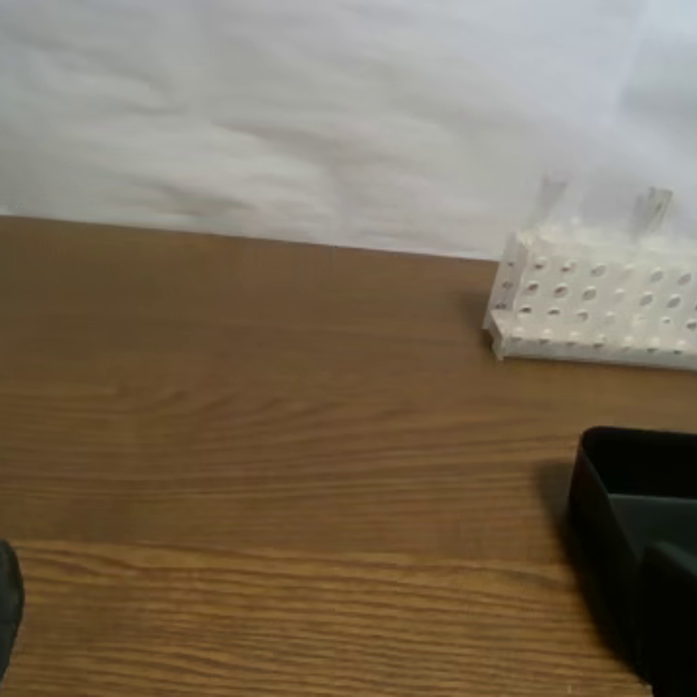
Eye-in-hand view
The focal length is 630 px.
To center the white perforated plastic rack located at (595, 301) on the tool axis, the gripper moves 18.8 cm to the right and 9.5 cm down.
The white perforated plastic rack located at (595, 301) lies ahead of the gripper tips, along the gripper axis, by 35.8 cm.
